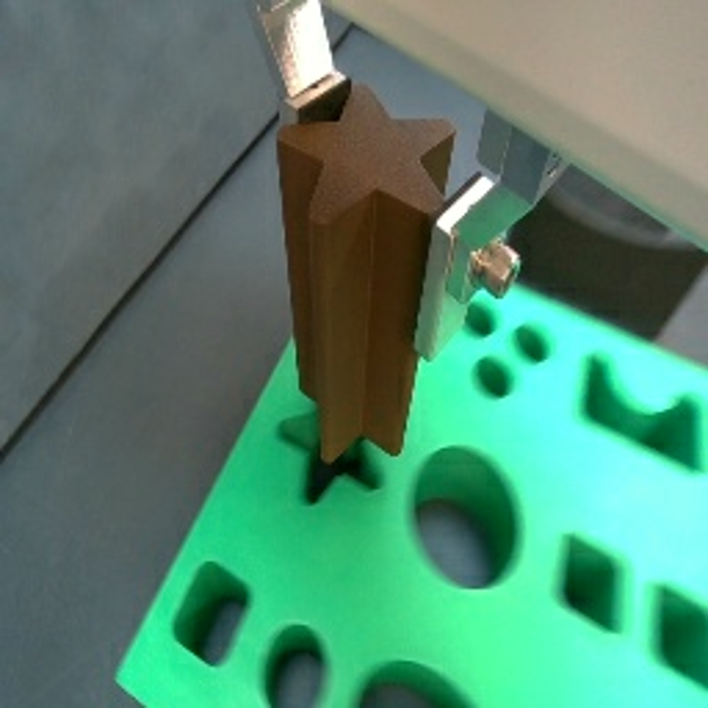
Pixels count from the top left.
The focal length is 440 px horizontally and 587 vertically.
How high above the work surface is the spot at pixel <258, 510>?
around 1.8 inches
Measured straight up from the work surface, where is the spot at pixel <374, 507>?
around 1.8 inches
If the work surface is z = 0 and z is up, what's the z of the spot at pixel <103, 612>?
around 0.0 inches
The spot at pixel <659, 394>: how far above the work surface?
around 1.7 inches
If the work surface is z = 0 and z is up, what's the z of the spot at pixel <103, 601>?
around 0.0 inches
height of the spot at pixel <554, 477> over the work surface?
around 1.7 inches
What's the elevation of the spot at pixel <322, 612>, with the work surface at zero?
around 1.8 inches
